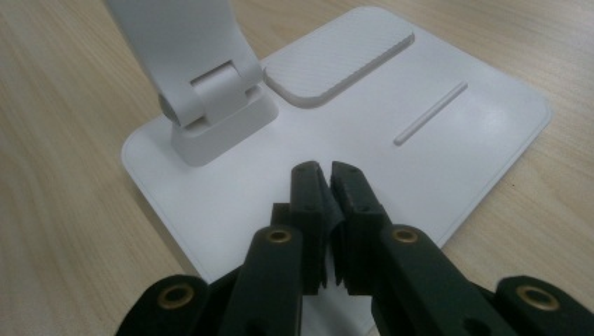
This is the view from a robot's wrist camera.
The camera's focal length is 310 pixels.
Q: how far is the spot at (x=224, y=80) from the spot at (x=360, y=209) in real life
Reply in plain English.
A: The straight-line distance between the spot at (x=360, y=209) and the spot at (x=224, y=80) is 0.070 metres.
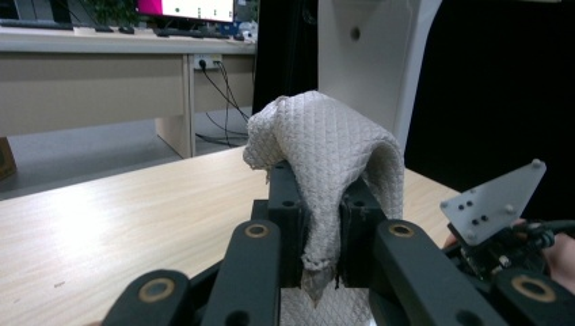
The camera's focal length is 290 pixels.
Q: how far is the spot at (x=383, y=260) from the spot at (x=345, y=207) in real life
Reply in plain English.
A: The straight-line distance between the spot at (x=345, y=207) and the spot at (x=383, y=260) is 0.018 metres.
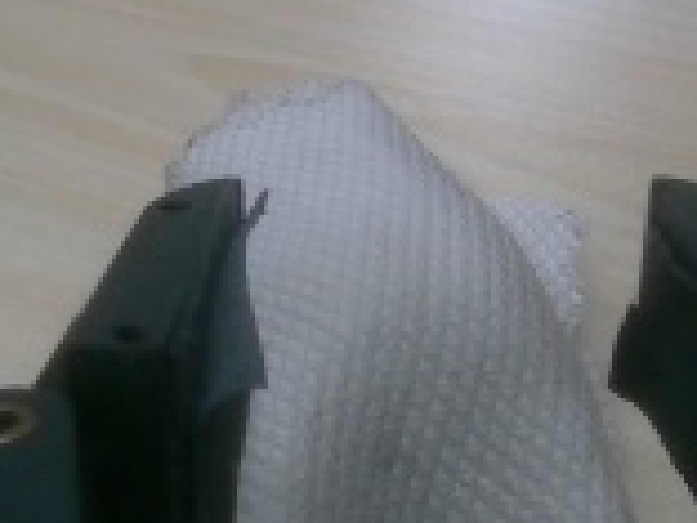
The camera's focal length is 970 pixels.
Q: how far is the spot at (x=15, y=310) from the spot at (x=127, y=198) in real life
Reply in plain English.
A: The straight-line distance between the spot at (x=127, y=198) and the spot at (x=15, y=310) is 0.031 metres.
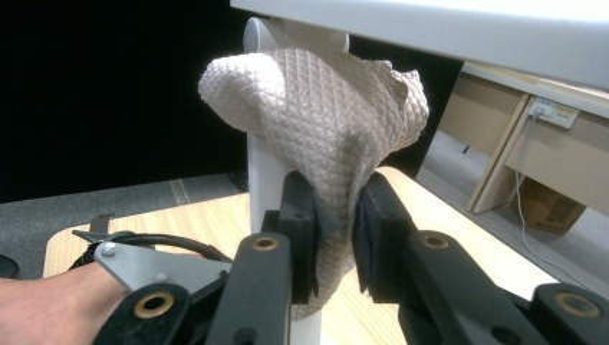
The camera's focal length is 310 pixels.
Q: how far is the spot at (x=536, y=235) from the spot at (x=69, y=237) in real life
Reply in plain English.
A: The straight-line distance between the spot at (x=69, y=237) and the spot at (x=536, y=235) is 2.020 metres.
